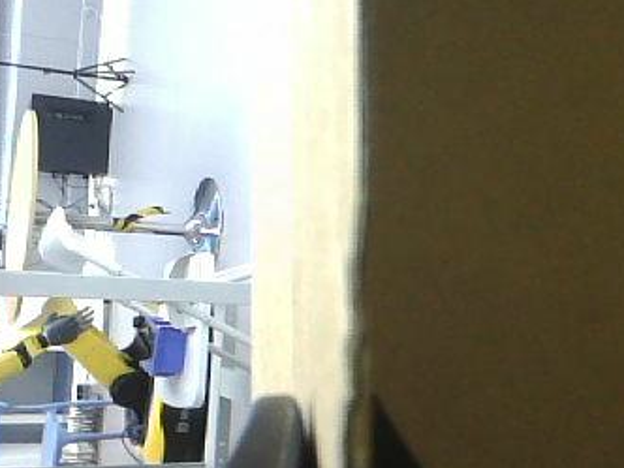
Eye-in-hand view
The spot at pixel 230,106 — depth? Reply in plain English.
In this image, the depth of the spot at pixel 230,106 is roughly 3.93 metres.

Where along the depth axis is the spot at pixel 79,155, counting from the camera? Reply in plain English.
The distance from the camera to the spot at pixel 79,155 is 5.70 metres.

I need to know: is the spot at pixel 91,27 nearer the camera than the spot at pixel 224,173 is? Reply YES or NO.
NO

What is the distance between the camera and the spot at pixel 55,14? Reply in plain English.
From the lens, the spot at pixel 55,14 is about 5.93 metres away.

